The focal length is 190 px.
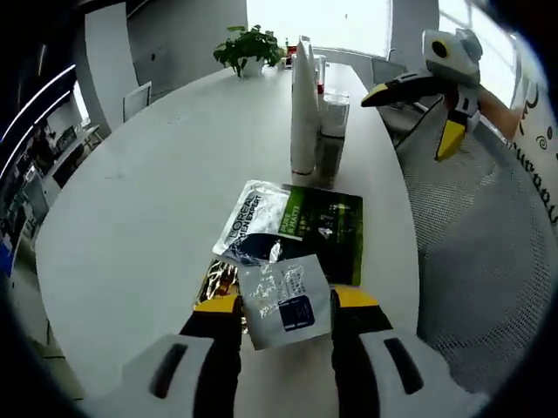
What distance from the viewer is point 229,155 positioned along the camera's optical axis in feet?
1.004

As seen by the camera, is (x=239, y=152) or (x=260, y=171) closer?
(x=260, y=171)

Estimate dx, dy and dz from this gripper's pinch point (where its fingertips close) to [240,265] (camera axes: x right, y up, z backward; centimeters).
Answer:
(-4.2, -0.8, -5.7)

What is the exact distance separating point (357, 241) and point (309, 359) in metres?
0.134

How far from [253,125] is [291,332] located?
38.9 cm

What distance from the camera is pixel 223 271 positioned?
0.585 feet

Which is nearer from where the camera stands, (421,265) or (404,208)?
(421,265)

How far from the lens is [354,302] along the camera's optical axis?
3.37 inches

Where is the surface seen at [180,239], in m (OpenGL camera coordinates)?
(-0.129, -0.038, -0.204)

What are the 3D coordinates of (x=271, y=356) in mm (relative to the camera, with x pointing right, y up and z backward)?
(-10, -131, -124)

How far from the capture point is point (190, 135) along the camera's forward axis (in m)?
0.378

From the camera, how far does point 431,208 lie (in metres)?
0.198

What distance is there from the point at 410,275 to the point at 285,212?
167mm

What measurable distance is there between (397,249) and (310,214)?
115 mm

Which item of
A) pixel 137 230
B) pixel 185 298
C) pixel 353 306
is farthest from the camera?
pixel 137 230

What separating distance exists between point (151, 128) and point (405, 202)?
720mm

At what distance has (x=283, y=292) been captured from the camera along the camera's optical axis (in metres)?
0.114

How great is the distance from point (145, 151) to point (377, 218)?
0.523 m

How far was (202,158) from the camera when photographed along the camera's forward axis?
30.7 cm

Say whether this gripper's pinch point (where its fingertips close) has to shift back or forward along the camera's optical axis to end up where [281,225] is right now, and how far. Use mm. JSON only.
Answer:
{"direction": "forward", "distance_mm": 83}

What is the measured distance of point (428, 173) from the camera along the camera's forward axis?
0.216 m

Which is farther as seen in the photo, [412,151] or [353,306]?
[412,151]

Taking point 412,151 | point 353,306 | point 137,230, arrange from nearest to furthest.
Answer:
point 353,306 → point 137,230 → point 412,151

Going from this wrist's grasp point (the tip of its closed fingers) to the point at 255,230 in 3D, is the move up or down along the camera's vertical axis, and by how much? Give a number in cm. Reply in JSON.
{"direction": "up", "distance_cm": 2.6}

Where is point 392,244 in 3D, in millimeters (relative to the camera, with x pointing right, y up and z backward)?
(131, -43, -189)

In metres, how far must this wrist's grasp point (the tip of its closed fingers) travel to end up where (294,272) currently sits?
0.012

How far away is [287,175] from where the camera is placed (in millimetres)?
266
